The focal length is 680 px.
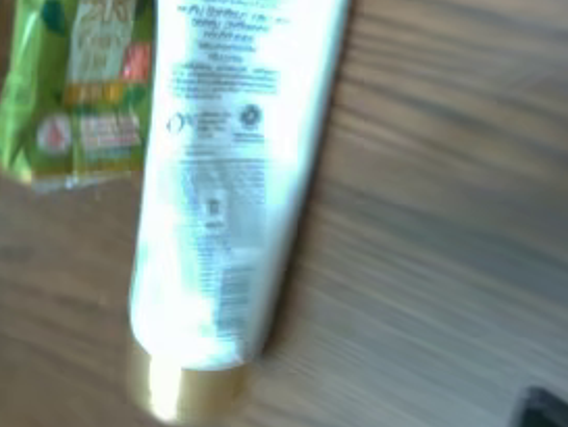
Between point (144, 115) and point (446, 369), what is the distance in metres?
0.14

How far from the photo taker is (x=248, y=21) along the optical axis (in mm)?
191

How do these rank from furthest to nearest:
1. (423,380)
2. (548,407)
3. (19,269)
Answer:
(19,269) > (423,380) > (548,407)

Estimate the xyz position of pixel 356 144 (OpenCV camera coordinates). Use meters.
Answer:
(0.023, -0.023, 0.225)

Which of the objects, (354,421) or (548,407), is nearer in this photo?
(548,407)

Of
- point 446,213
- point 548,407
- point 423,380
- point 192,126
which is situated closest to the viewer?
point 548,407

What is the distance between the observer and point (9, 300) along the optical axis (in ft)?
1.14

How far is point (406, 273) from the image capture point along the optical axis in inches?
9.02

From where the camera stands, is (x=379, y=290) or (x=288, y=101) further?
(x=379, y=290)

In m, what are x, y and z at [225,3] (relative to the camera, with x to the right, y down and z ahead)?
(-0.016, -0.059, 0.185)

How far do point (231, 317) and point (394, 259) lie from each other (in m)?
0.06

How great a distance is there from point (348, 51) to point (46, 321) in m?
0.21

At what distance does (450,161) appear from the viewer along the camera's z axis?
0.21m

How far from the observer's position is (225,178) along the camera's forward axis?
0.678 feet

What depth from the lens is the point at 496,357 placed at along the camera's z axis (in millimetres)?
222

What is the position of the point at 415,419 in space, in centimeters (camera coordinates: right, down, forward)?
(4.5, 7.1, 24.3)

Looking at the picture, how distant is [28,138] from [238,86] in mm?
77

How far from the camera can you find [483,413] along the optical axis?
23.0cm

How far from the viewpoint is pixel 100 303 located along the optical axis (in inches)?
12.24

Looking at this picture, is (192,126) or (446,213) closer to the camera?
(192,126)

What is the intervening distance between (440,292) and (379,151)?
5.0cm

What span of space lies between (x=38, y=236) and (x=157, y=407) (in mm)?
124

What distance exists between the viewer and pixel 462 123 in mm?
206
